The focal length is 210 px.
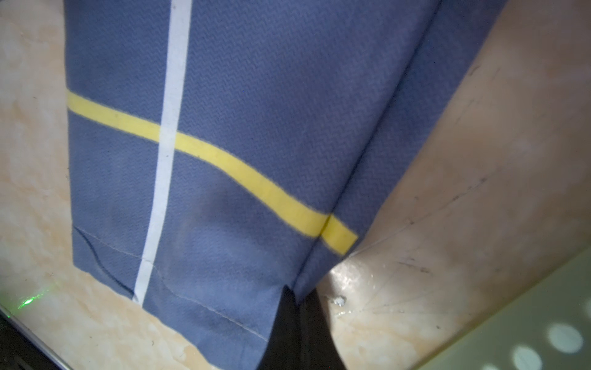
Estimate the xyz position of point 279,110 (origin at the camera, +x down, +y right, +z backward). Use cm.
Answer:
(-2.6, -0.6, -8.1)

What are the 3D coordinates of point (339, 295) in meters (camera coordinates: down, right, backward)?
(0.058, 0.025, -0.115)

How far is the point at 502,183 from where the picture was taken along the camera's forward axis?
8.5 centimetres

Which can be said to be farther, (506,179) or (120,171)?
(120,171)

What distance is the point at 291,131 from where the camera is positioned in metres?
0.082

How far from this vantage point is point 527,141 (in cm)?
8.0

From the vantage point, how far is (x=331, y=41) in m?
0.072

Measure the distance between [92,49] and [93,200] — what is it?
7.6 centimetres

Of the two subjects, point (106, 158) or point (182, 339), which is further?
point (182, 339)

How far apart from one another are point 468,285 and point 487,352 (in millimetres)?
33

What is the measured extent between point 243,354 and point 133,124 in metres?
0.132

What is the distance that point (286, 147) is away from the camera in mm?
84

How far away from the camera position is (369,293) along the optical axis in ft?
0.362

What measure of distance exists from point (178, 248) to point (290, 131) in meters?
0.087

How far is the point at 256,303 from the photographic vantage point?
0.351ft

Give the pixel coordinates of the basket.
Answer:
[528,336]

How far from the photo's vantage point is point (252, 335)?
4.55 inches

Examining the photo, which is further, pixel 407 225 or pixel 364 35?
pixel 407 225
